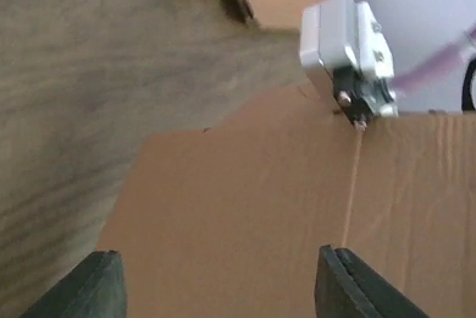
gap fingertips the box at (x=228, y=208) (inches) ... 5.3
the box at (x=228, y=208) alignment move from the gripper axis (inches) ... right: 0.2, down: 2.8
